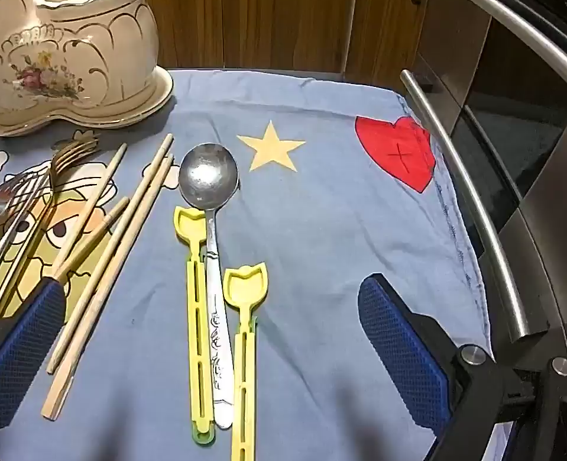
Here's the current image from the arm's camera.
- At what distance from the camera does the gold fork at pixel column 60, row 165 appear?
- 0.224 m
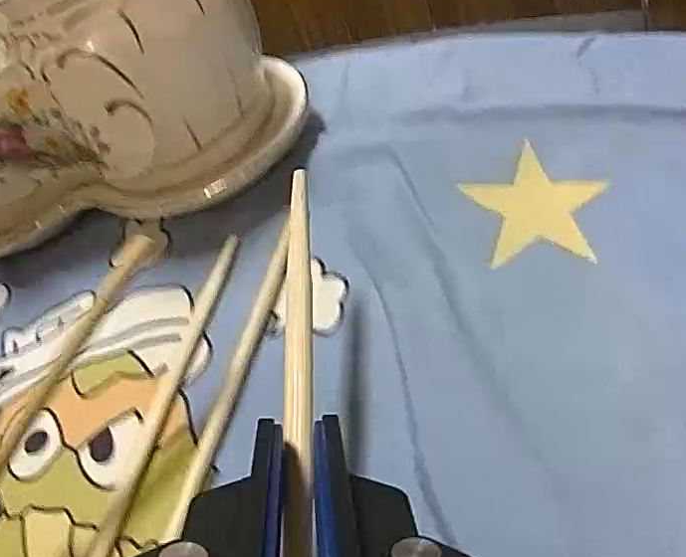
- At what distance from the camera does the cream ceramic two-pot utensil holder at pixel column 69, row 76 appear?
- 0.173 m
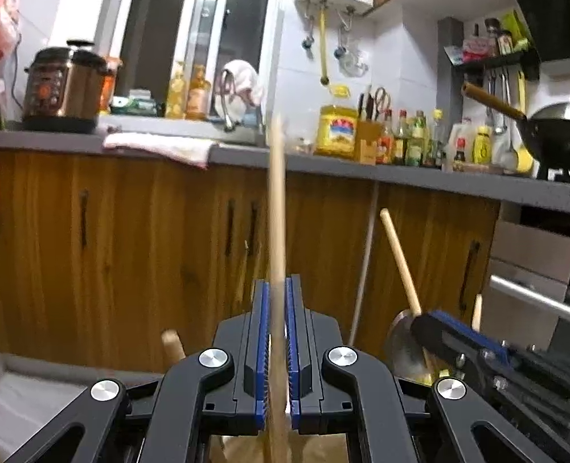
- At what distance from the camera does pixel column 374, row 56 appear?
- 1.492 m
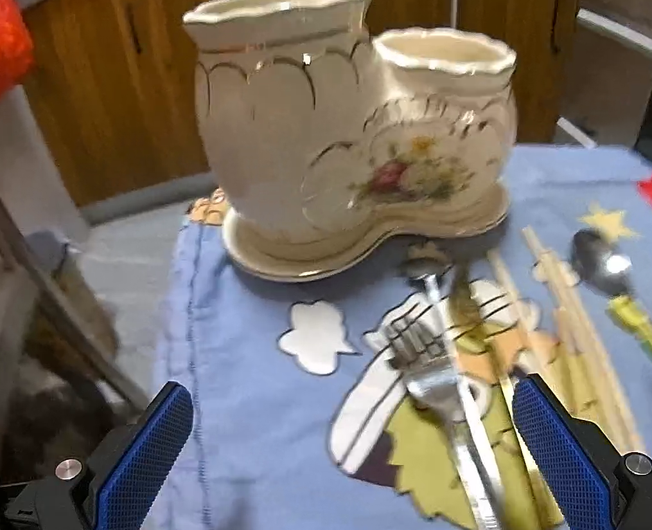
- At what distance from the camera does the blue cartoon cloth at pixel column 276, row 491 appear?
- 0.147 m
